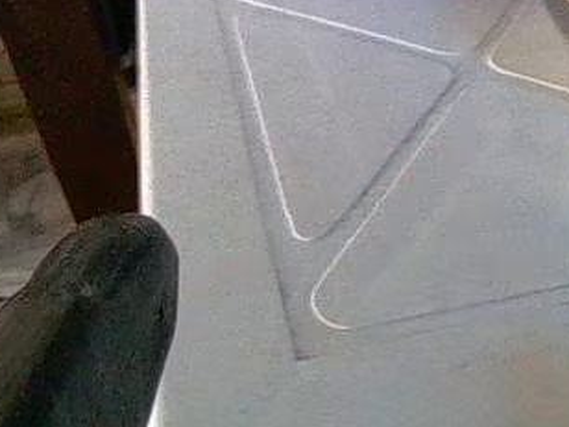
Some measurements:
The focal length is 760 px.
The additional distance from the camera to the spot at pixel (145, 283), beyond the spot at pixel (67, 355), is 0.8 inches.
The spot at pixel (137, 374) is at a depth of 3.5 inches.
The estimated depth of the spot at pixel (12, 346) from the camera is 2.7 inches.
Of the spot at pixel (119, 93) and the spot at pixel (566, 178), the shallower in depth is the spot at pixel (566, 178).
